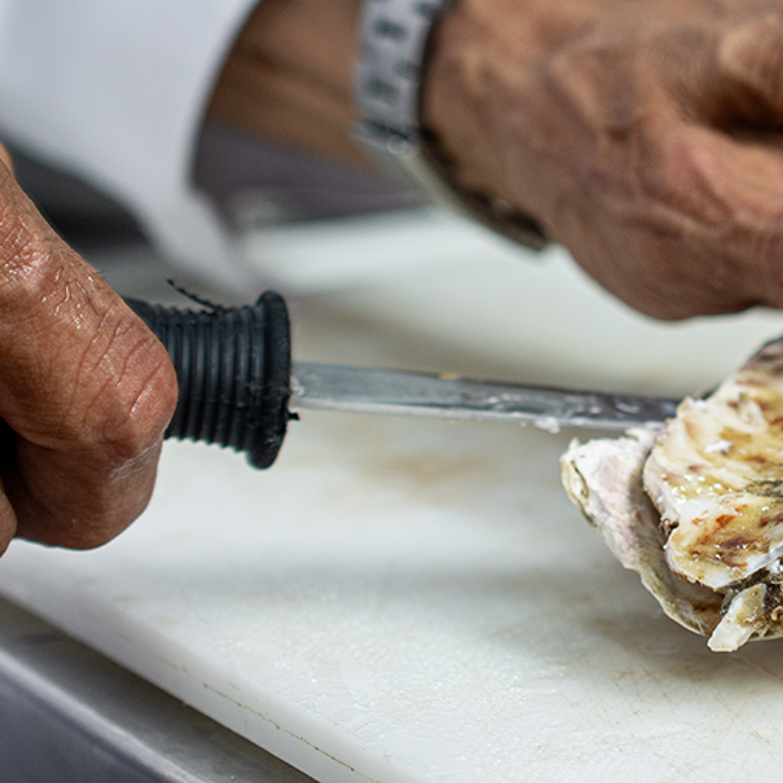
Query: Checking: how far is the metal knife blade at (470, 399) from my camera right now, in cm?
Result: 33.7 cm.
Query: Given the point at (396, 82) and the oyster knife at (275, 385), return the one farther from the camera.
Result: The point at (396, 82).
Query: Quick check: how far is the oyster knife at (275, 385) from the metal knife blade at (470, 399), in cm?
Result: 3.7 cm.
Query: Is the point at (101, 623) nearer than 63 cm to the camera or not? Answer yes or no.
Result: Yes.
